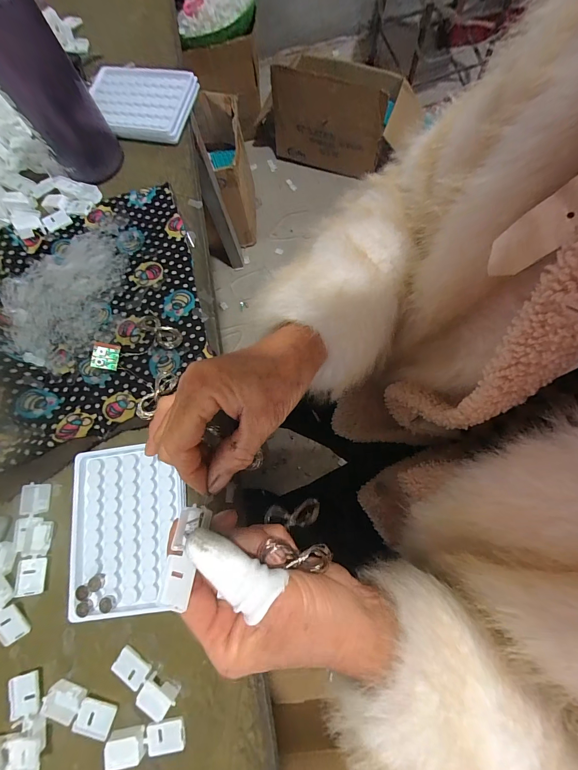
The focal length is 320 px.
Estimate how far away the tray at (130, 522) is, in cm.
27.3
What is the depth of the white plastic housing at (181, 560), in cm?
19.6
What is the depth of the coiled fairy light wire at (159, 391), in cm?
30.4
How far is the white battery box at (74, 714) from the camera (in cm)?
24.4
